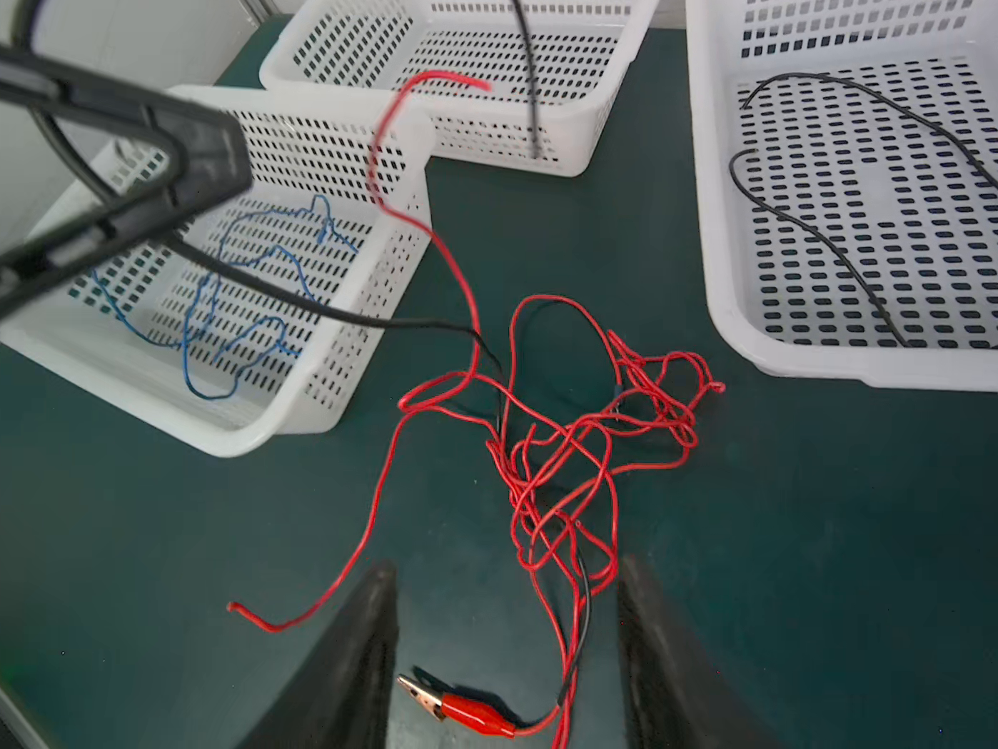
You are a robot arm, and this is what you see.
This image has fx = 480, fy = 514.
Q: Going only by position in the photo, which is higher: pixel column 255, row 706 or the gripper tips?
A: the gripper tips
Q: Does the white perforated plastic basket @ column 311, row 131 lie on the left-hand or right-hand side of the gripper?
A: left
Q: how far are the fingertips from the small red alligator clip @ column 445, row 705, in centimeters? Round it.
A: approx. 25 cm
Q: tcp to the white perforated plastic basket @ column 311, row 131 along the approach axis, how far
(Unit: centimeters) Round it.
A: approx. 39 cm
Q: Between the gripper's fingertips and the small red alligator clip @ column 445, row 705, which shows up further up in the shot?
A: the gripper's fingertips
